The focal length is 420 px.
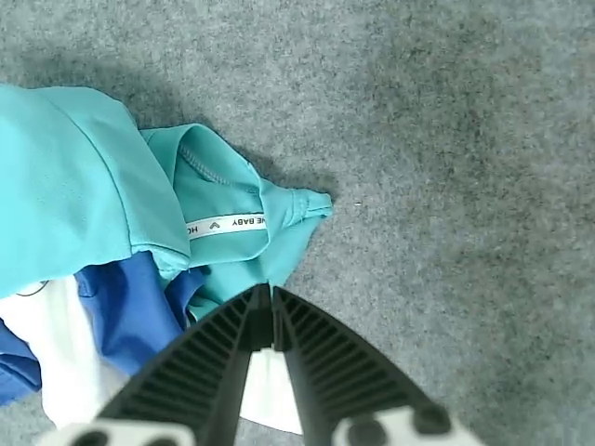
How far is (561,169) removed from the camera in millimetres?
244

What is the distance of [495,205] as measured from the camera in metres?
0.25

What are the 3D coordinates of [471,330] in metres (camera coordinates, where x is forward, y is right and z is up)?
(0.257, 0.107, -0.065)

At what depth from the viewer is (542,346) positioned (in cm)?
25.4

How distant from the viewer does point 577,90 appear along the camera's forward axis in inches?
9.42

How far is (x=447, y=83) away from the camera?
0.25 meters

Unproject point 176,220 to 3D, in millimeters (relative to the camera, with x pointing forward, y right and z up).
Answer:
(203, -58, 2)

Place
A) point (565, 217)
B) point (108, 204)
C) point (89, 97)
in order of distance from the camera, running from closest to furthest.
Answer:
1. point (108, 204)
2. point (89, 97)
3. point (565, 217)

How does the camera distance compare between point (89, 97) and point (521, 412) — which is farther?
point (521, 412)

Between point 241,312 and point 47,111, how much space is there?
5.98 inches

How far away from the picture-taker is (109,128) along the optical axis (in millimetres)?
204

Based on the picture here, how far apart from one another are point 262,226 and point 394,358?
119 millimetres

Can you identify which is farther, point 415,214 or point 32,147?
point 415,214

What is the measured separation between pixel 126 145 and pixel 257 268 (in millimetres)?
92

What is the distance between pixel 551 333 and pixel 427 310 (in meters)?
0.07

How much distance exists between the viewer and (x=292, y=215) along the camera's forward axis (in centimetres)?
23.4

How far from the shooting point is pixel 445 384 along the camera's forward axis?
262mm

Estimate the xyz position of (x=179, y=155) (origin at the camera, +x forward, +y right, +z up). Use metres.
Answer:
(0.256, -0.071, 0.042)

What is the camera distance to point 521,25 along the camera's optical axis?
0.24 meters

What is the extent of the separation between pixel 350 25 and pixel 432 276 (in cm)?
15.8

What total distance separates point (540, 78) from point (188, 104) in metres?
0.21

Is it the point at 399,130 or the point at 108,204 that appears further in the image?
the point at 399,130

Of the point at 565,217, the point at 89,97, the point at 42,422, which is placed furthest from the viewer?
the point at 42,422
